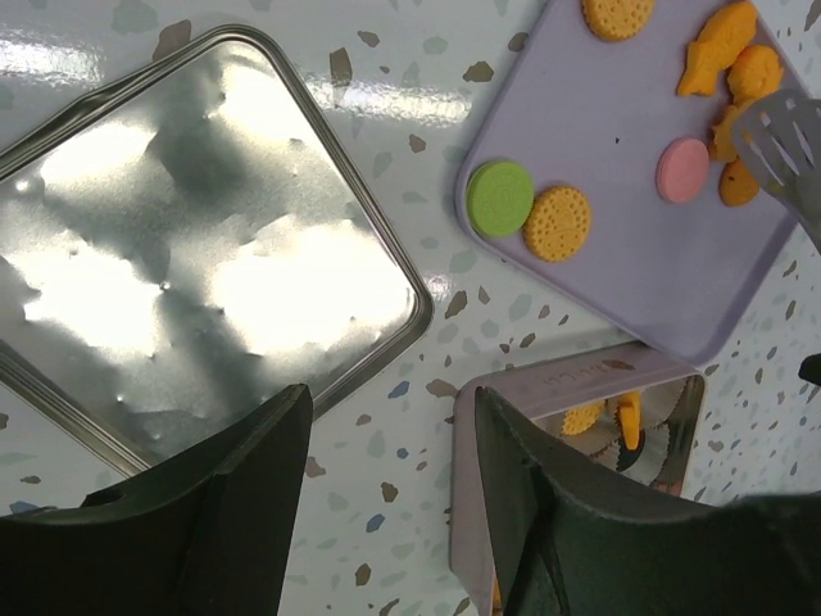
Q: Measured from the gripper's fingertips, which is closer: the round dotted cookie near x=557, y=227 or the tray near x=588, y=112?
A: the round dotted cookie
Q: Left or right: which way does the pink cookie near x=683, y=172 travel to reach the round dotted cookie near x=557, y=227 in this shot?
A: left
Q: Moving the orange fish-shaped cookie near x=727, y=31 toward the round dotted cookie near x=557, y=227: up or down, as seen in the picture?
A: down
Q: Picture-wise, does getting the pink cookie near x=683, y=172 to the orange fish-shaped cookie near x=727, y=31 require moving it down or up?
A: up
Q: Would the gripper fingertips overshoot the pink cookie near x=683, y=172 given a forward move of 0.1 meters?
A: no
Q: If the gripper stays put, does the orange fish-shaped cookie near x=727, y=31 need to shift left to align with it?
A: yes
